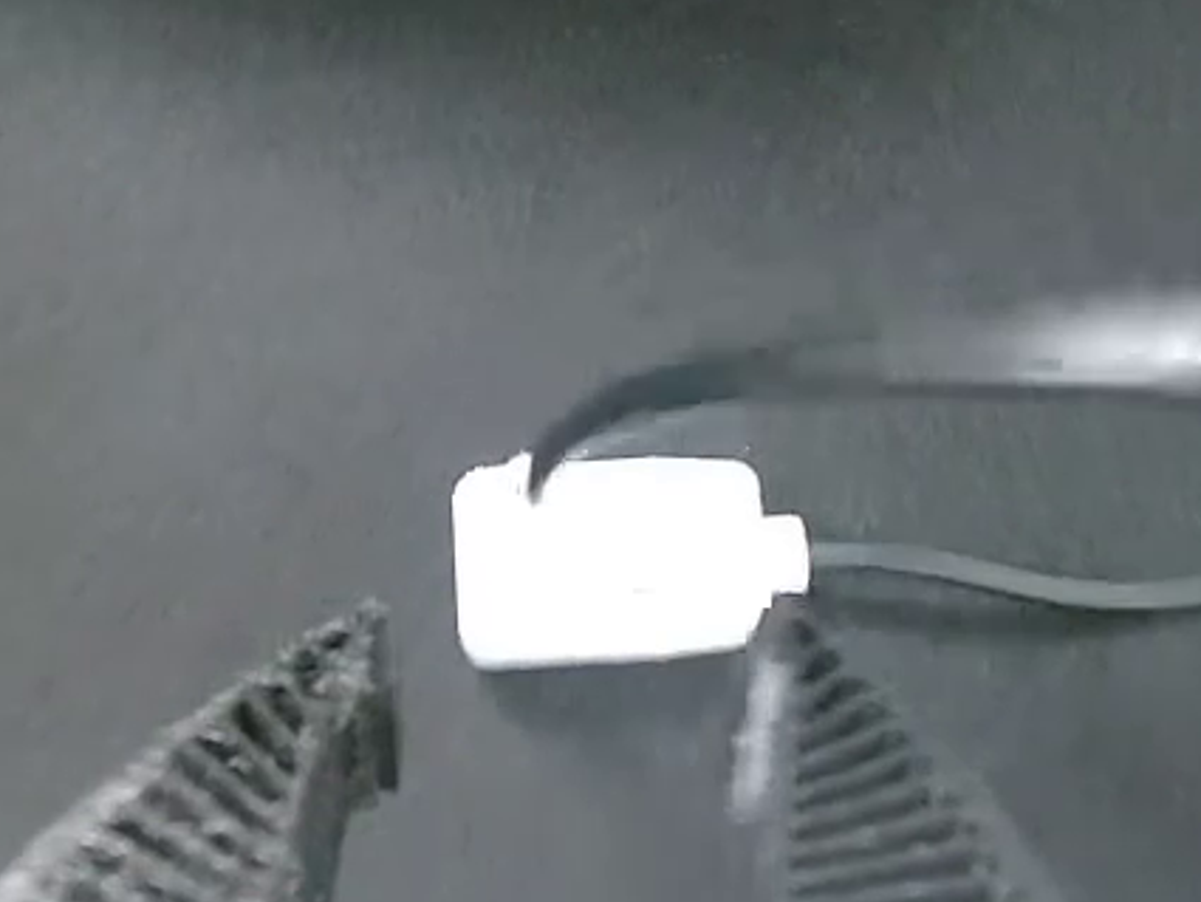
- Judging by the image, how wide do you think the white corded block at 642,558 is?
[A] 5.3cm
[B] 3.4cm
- [B]
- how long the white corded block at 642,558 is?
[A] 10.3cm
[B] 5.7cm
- [B]
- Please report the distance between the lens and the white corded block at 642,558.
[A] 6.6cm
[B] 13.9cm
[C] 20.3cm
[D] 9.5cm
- [C]
